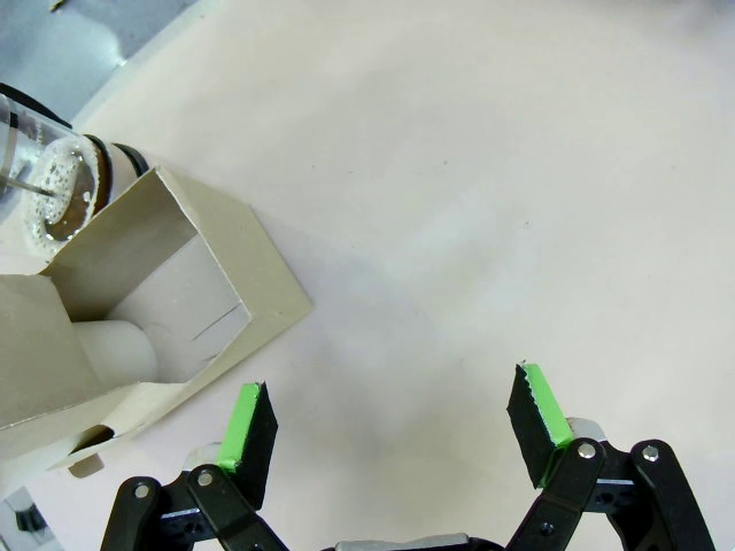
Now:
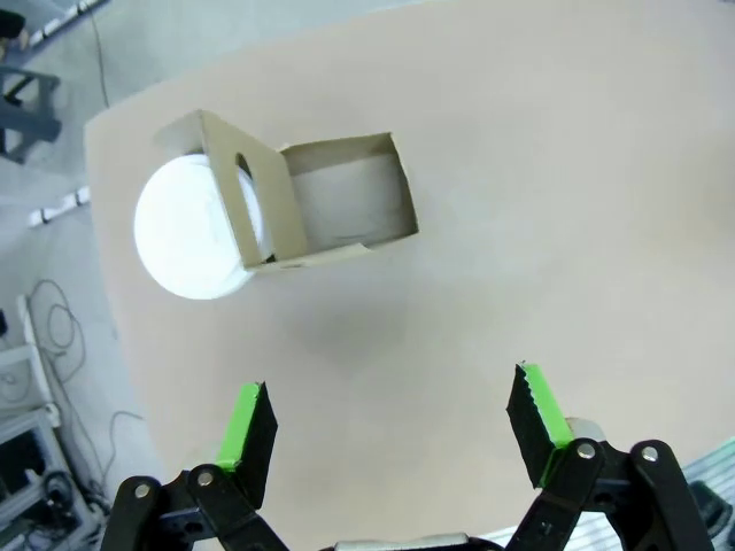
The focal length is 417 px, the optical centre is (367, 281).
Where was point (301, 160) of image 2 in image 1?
[101, 267]
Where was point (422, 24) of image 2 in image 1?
[230, 21]
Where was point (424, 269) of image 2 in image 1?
[347, 357]
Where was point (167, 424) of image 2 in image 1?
out of view
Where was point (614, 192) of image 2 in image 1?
[596, 110]
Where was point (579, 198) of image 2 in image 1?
[548, 141]
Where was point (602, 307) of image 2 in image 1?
[656, 294]
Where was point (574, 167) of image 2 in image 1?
[519, 99]
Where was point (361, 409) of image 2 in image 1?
out of view
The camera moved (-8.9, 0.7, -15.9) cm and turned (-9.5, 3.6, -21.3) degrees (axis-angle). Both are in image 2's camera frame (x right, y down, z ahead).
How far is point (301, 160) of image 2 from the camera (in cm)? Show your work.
Match in image 1: (101, 267)
Lens distortion: too large to triangulate
Estimated depth ≈ 34.6 cm
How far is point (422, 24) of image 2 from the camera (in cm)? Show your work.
Match in image 1: (230, 21)
Lens distortion: too large to triangulate
Estimated depth ≈ 37.4 cm
